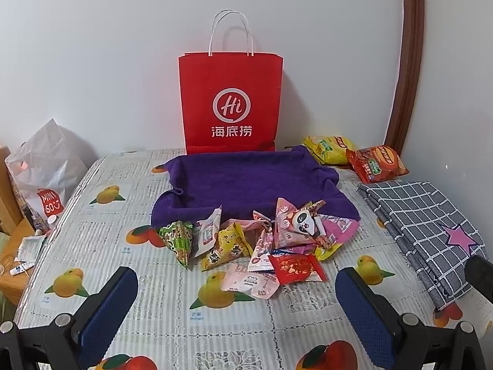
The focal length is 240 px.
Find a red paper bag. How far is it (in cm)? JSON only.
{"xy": [231, 93], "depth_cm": 48.6}
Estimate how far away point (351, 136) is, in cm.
72.0
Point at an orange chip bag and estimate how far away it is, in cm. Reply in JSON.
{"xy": [376, 164], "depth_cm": 54.3}
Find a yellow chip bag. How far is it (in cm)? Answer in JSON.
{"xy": [231, 246], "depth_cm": 33.6}
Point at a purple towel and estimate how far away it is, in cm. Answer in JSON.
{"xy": [244, 181], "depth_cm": 53.0}
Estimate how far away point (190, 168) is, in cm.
54.9
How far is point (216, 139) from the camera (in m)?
0.56
